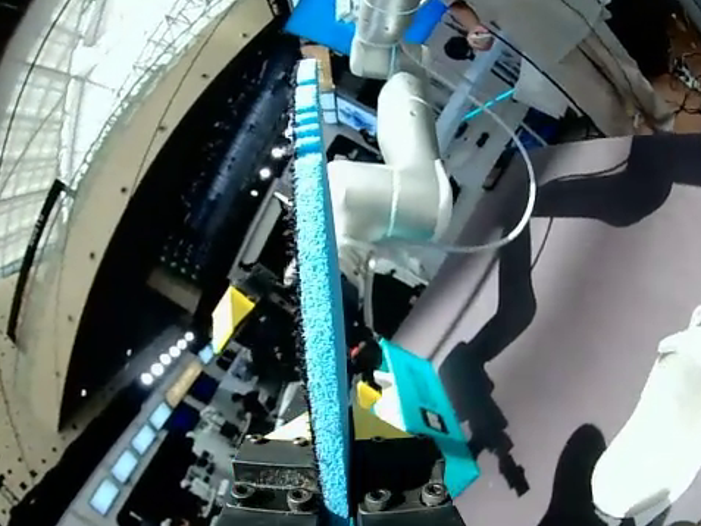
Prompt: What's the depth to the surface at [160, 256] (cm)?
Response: 583.5 centimeters, roughly.

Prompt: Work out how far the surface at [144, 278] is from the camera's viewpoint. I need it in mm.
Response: The camera is 5712 millimeters from the surface at [144, 278].

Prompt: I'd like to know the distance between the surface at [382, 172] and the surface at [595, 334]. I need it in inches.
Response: Close to 14.7 inches.

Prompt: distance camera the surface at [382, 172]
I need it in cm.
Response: Maybe 40.3 centimeters.

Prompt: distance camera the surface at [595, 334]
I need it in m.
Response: It's 0.323 meters away.

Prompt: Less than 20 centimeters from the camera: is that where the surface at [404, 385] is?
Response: no

